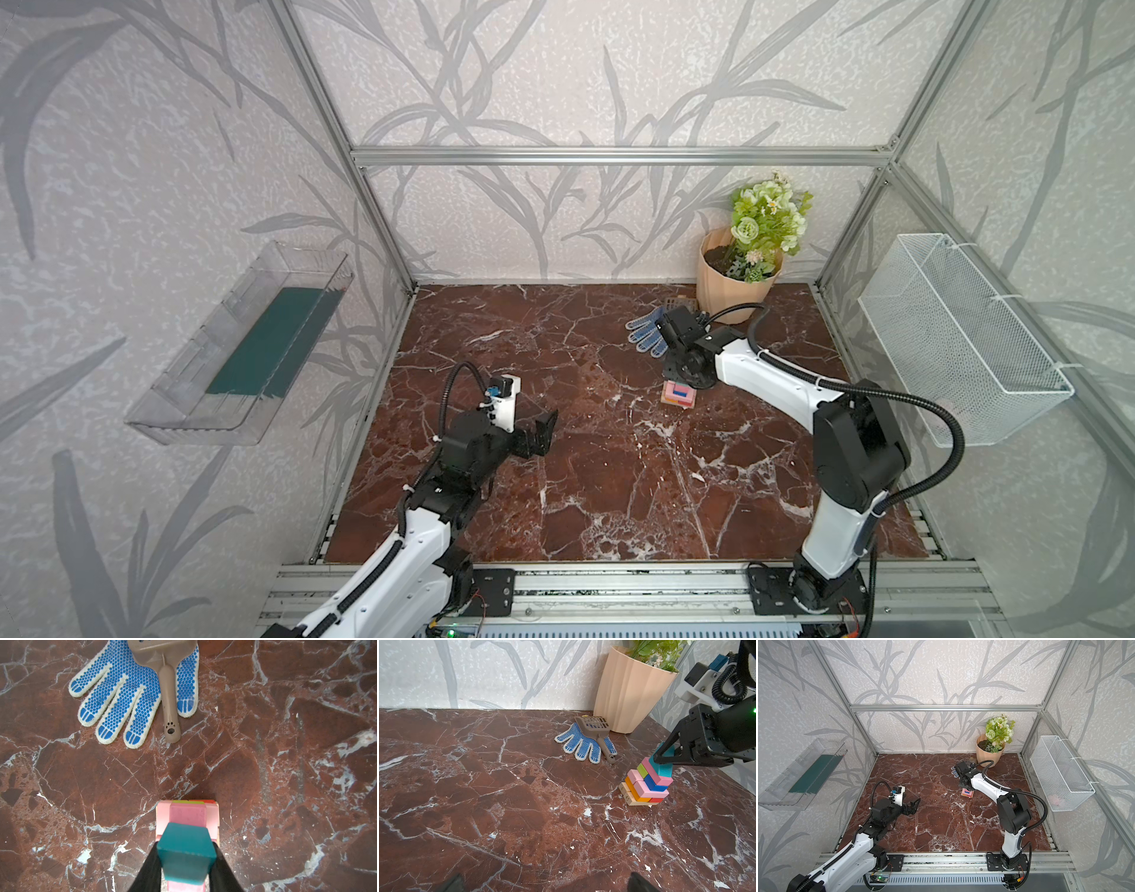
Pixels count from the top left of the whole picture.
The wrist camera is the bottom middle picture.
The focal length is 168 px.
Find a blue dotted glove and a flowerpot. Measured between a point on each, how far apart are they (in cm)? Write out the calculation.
Blue dotted glove: at (585, 746), depth ≈ 45.0 cm
Flowerpot: at (627, 689), depth ≈ 45.1 cm
Gap across the image ≈ 18.5 cm
Depth gap = 45.1 − 45.0 = 0.1 cm
Total distance = √(gap across the image² + depth gap²) = √(18.5² + 0.1²) = 18.5 cm
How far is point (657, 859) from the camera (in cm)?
28.4
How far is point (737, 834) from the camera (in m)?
0.370
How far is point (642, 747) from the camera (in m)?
0.533
